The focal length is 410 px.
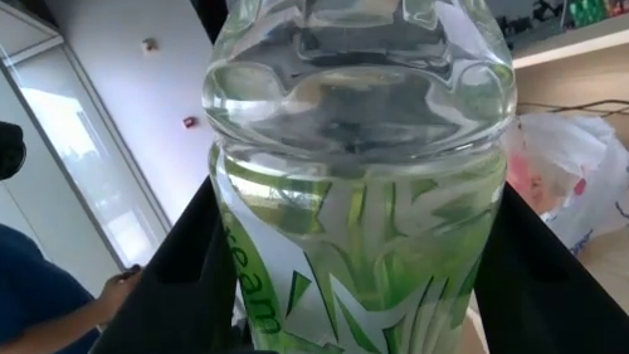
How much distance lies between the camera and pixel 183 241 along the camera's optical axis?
9.2cm

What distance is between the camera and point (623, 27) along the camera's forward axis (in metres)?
0.618

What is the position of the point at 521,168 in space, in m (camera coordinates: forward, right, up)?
(0.566, 0.288, 0.012)

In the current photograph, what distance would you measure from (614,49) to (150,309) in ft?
2.976

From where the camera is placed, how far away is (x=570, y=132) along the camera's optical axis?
1.813ft

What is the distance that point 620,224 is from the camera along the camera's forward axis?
46.1 centimetres

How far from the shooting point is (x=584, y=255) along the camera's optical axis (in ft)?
1.498

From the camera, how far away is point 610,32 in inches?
24.61

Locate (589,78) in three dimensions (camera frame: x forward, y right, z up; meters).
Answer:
(0.821, 0.560, 0.200)

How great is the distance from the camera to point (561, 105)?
92.4 centimetres

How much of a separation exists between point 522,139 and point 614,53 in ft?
1.185

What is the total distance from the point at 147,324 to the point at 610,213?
522 mm

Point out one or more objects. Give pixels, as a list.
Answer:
- bottle (359, 163)

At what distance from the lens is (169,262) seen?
0.288 feet
